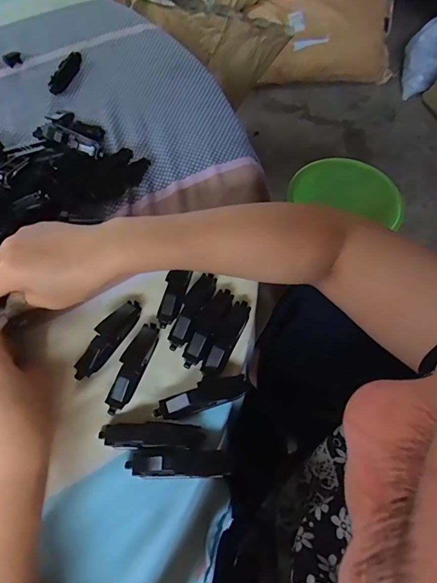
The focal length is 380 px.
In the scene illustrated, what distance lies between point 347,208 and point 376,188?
0.11 meters

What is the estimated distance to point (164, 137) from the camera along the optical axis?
1.561 ft

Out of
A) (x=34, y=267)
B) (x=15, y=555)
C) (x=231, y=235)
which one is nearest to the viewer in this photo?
(x=15, y=555)

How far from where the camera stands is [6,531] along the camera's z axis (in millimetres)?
225

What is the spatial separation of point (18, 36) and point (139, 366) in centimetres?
56.1

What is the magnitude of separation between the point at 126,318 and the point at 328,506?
0.23 m

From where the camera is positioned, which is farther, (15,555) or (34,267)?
(34,267)

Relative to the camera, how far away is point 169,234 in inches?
12.12

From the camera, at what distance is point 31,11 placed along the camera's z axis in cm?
62.7

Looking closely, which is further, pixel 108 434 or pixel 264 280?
pixel 264 280

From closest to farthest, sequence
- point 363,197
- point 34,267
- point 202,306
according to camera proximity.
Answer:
1. point 34,267
2. point 202,306
3. point 363,197

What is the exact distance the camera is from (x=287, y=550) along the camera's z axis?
373 mm

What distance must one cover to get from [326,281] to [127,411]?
0.680ft

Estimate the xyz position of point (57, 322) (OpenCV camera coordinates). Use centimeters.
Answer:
(-14.8, 2.8, 35.3)

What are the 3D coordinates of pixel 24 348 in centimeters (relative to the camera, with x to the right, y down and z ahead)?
(-16.8, 5.0, 33.2)

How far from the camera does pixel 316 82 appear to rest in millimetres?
1971

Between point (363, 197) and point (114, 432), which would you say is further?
point (363, 197)

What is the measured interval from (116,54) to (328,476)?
0.61 m

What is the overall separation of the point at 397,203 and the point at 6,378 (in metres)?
1.22

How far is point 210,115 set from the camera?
49.5 cm

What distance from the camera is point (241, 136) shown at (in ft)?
1.59

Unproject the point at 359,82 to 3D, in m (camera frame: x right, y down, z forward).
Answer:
(0.708, -1.051, 1.927)

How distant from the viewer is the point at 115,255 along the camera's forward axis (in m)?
0.29
